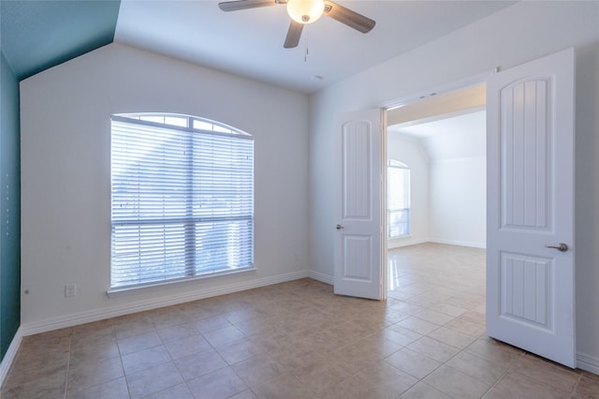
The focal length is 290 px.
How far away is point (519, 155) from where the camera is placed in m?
2.38

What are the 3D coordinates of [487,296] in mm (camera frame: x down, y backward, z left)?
(882, -2611, -1708)

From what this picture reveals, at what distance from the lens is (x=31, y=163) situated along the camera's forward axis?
2725 millimetres

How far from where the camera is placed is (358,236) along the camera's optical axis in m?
3.72

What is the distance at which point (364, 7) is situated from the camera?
2.51 meters

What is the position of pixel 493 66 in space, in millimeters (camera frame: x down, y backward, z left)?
(-1233, -2652, -1795)

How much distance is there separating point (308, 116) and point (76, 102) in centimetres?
306

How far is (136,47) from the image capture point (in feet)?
10.5

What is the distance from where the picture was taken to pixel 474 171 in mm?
7602

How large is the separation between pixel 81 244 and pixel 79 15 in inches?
82.7

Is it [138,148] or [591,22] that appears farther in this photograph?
[138,148]

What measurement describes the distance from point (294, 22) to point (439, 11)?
147cm

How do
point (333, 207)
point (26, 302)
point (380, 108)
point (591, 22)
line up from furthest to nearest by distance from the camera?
point (333, 207), point (380, 108), point (26, 302), point (591, 22)

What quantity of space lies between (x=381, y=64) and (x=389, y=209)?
467 cm

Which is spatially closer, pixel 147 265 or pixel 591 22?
pixel 591 22

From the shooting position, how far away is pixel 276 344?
8.32ft

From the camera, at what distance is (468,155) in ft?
25.0

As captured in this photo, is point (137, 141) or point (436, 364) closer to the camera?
point (436, 364)

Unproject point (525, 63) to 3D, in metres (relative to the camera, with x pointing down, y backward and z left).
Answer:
(-1.14, -2.40, -1.89)

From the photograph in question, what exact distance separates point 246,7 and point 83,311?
3.25 metres

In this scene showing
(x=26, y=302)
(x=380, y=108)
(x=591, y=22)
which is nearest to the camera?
(x=591, y=22)

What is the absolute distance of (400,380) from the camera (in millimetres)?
2014

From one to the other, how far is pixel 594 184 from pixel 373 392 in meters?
2.22
